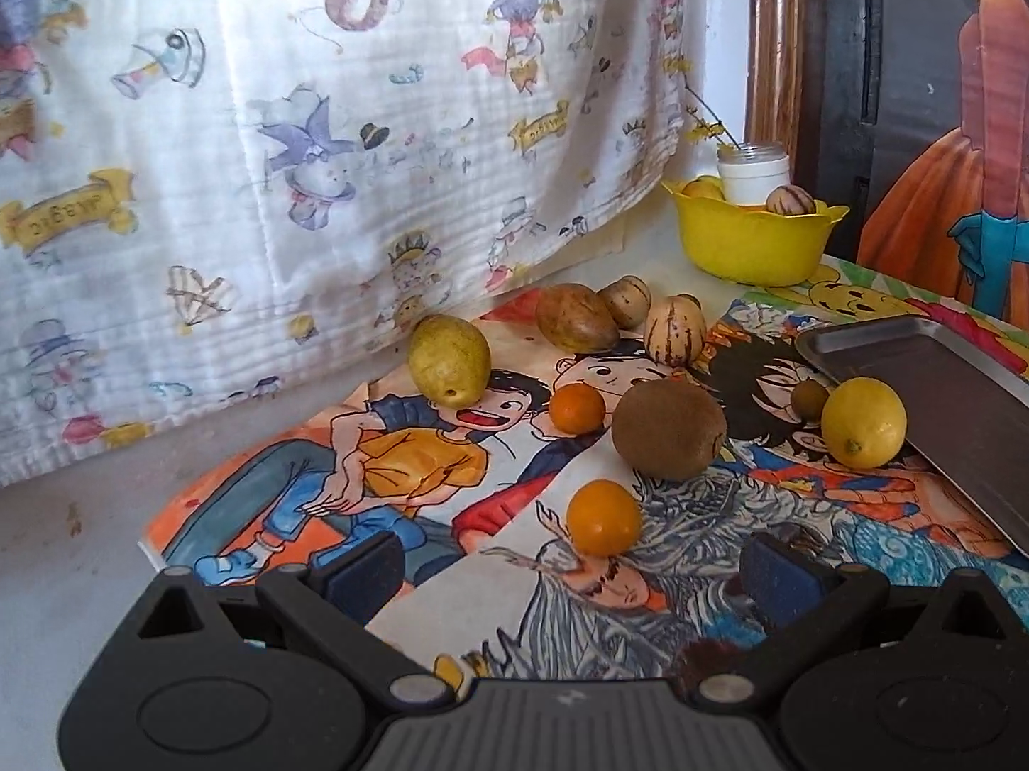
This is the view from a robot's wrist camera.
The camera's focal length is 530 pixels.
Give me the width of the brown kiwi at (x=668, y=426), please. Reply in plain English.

The brown kiwi at (x=668, y=426) is roughly 2.3in across.

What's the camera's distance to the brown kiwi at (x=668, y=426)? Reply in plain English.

The distance between the camera and the brown kiwi at (x=668, y=426) comes out to 10.5in.

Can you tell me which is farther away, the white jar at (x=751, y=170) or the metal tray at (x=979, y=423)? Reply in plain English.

Seen from the camera, of the white jar at (x=751, y=170) and the metal tray at (x=979, y=423) the further one is the white jar.

